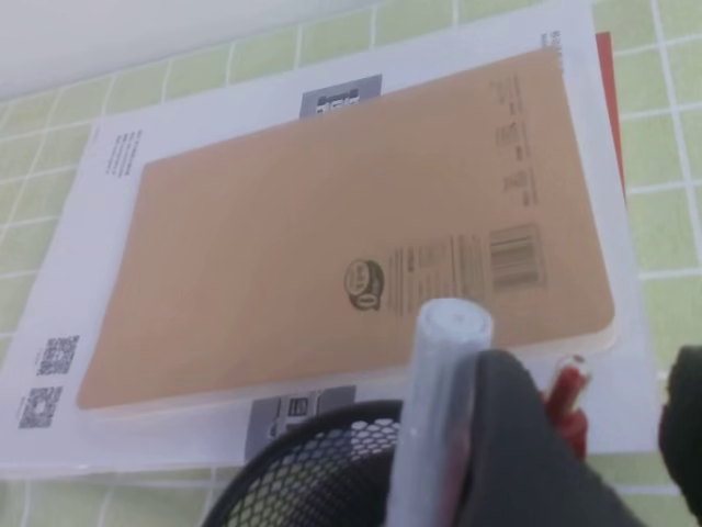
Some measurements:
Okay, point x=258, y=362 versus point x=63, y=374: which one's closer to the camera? Point x=258, y=362.
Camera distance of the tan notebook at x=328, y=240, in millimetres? 281 millimetres.
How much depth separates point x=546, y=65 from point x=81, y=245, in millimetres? 58 millimetres.
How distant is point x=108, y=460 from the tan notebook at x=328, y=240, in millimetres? 129 millimetres.
